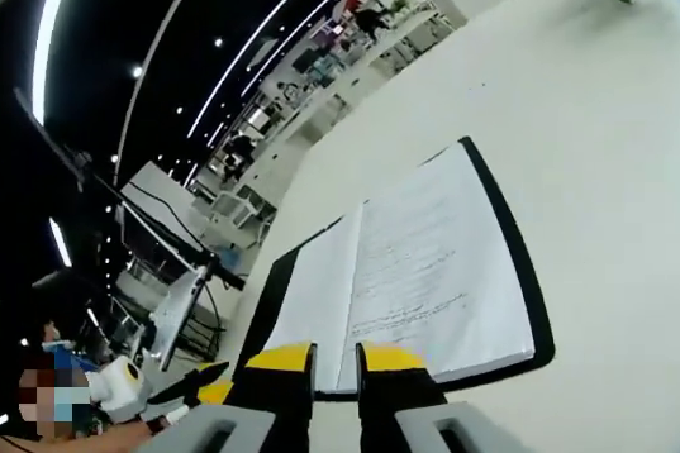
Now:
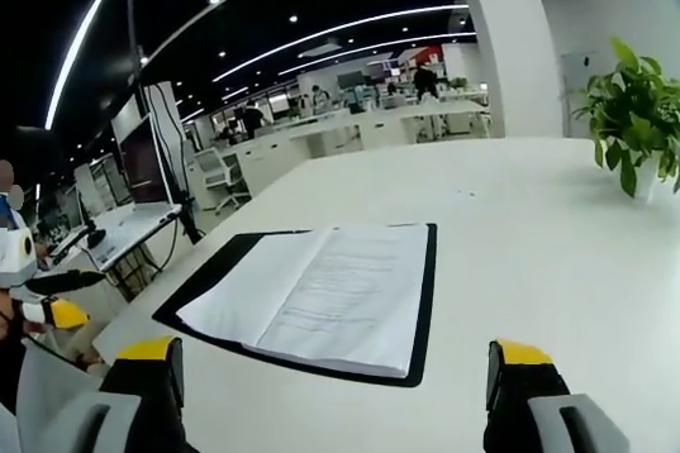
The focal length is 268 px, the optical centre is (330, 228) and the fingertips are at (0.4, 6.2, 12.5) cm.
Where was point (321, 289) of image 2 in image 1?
[381, 284]
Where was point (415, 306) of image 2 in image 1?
[504, 249]
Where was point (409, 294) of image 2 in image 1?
[488, 236]
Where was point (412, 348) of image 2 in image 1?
[526, 311]
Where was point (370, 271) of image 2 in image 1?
[427, 231]
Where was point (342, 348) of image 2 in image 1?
[442, 351]
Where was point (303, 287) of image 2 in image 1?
[361, 292]
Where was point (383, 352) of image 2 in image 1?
[496, 336]
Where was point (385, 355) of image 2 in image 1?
[501, 340]
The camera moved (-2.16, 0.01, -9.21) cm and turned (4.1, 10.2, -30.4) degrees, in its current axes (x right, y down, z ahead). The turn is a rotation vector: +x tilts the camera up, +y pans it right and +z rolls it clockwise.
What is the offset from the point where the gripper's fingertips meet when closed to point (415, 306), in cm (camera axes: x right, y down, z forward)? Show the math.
Match in image 1: (504, 249)
Lens distortion: too large to triangulate
Depth by eye ~ 30.0 cm
Right of the camera ~ 10.2 cm
Down from the camera ~ 9.4 cm
From the fingertips = (right, down, depth) - fingertips = (10.2, 9.4, 30.0) - (0.4, 6.2, 12.5) = (9.8, 3.2, 17.5) cm
Between the fingers? no
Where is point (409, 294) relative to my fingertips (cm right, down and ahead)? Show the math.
Match in image 1: (488, 236)
Lens distortion: too large to triangulate
Depth by eye ~ 32.1 cm
Right of the camera ~ 10.0 cm
Down from the camera ~ 8.3 cm
From the fingertips = (right, down, depth) - fingertips = (10.0, 8.3, 32.1) - (0.4, 6.2, 12.5) = (9.6, 2.1, 19.6) cm
Between the fingers? no
